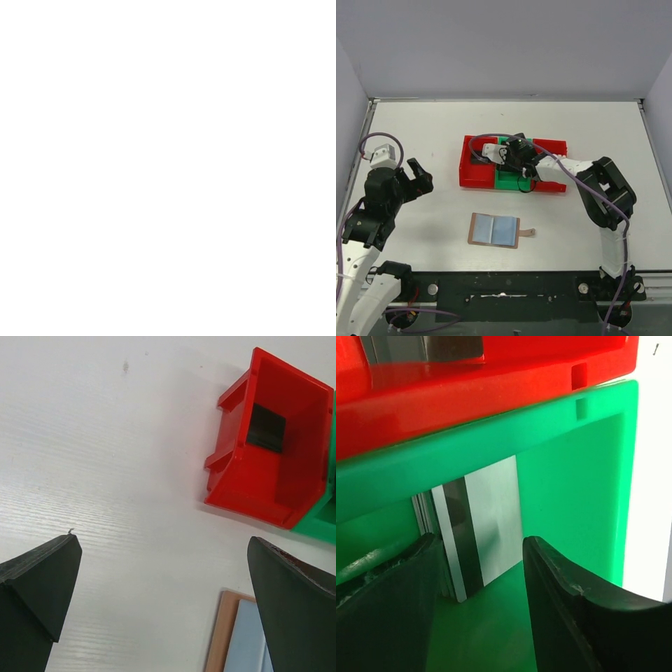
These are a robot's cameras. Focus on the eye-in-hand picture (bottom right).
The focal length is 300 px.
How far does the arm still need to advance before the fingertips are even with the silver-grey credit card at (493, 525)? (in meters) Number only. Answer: 0.018
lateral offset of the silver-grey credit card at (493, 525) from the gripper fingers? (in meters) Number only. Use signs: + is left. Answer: -0.006
